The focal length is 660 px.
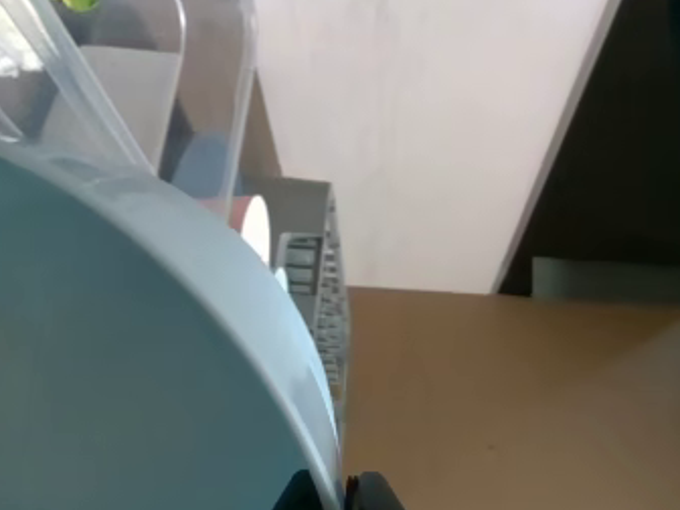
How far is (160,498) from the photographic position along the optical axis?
0.142 meters

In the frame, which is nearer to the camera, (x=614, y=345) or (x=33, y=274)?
(x=33, y=274)

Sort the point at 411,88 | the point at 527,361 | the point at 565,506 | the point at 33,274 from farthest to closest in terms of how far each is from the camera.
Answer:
the point at 527,361, the point at 565,506, the point at 411,88, the point at 33,274

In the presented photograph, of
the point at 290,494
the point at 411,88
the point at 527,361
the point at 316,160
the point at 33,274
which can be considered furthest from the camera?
the point at 527,361

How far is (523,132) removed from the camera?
0.811 m

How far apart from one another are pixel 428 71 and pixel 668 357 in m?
0.817

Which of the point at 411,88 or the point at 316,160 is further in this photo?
the point at 316,160

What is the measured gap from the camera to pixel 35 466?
0.145 metres

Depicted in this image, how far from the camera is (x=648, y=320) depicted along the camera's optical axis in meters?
1.252

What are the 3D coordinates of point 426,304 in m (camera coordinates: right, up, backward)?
(0.166, -0.096, -1.276)

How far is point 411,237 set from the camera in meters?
1.091

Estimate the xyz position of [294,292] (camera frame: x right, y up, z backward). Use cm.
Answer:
(-4.3, -3.6, -62.7)

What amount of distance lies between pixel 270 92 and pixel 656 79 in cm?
58.2

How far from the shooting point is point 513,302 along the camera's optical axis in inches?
50.18

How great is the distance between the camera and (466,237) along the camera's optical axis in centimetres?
107.8

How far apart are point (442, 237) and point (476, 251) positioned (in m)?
0.080

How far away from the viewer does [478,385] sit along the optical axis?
3.955ft

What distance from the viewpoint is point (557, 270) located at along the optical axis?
131.4cm

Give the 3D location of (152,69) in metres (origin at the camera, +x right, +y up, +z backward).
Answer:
(-0.087, 0.086, -0.306)

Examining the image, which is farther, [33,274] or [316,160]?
[316,160]

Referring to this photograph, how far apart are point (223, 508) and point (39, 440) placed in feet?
0.145

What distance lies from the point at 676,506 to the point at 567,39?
0.863m

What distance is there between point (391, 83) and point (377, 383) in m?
0.631
